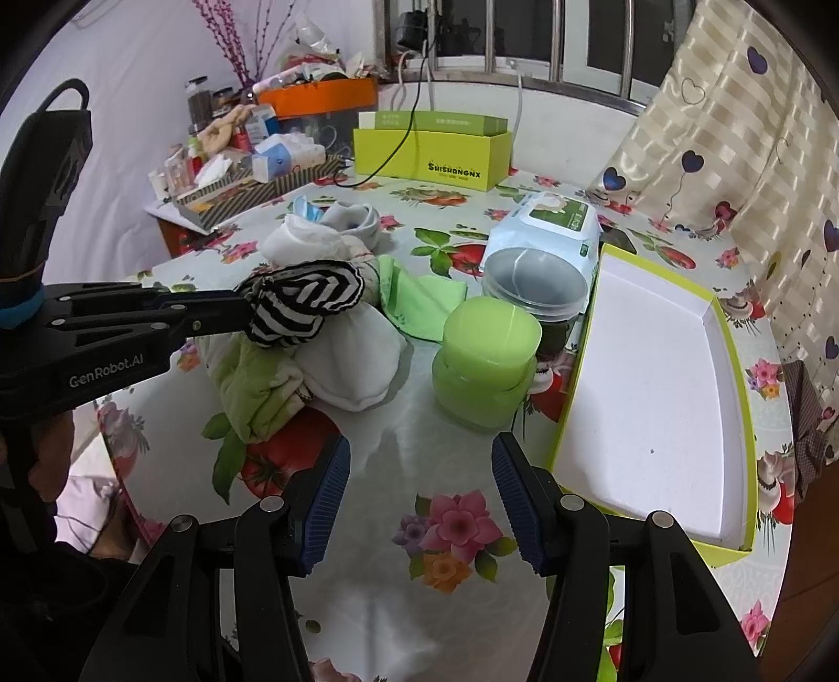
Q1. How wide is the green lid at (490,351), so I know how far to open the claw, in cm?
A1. 5 cm.

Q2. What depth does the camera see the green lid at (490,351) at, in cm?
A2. 15 cm.

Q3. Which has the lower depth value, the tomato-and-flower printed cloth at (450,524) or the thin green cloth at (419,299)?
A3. The tomato-and-flower printed cloth.

